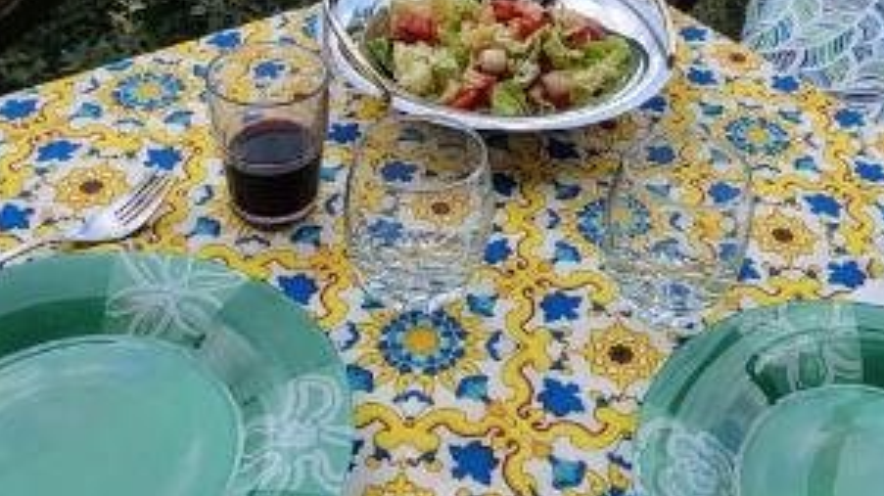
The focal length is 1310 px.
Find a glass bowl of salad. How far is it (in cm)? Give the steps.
Position in the image: (500, 39)
Endpoints: (324, 27), (674, 54)
Apparent size = √((674 - 324)² + (54 - 27)²) = 351 px
True size ≈ 21.9 cm
Depth = focal length × true size / apparent size = 1310 × 21.9 / 351 = 81.7 cm
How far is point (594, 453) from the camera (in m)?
0.566
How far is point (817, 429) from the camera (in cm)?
56.4
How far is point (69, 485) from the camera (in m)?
0.519
